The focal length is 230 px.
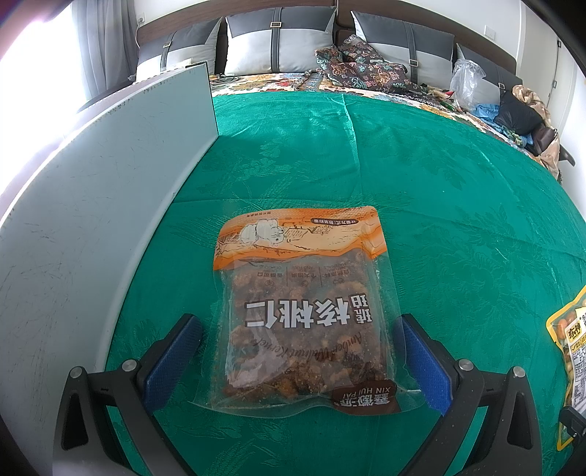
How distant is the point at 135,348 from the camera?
100 millimetres

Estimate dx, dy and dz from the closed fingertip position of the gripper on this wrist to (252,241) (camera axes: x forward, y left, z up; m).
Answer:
(0.000, 0.025, 0.041)

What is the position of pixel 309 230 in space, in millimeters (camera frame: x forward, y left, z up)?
(136, -8, 13)

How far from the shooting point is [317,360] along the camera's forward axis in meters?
0.086

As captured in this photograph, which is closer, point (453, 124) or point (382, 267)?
point (382, 267)

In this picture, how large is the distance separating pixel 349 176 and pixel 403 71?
834 mm

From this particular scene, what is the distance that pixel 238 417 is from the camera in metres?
0.083

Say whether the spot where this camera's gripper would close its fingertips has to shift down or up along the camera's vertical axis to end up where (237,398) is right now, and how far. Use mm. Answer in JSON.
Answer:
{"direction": "down", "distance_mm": 31}

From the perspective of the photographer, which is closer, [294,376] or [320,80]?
[294,376]

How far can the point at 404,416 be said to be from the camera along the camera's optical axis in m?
0.080

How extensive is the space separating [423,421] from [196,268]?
160mm

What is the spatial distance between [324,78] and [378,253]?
0.963 meters

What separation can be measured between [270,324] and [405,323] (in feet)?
0.209

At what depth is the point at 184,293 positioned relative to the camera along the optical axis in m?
0.123

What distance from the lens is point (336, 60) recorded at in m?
0.675

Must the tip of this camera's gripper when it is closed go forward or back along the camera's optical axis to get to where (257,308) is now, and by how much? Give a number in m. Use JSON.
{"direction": "back", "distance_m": 0.029}

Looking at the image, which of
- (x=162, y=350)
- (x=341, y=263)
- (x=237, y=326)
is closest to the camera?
(x=162, y=350)

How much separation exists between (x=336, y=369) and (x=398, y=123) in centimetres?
34.3

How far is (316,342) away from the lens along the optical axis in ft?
0.297

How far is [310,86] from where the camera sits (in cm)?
63.6

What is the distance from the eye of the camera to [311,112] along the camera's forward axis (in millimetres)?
286

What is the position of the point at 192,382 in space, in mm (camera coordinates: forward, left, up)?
(92, 53, -67)

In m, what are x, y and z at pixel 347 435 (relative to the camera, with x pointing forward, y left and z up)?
(0.078, -0.024, -0.086)

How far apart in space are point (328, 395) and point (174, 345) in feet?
0.220

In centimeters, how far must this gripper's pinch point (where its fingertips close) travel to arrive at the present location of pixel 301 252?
3.5

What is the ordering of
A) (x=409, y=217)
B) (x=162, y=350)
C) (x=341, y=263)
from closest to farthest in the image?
(x=162, y=350)
(x=341, y=263)
(x=409, y=217)

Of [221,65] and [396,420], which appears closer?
[396,420]
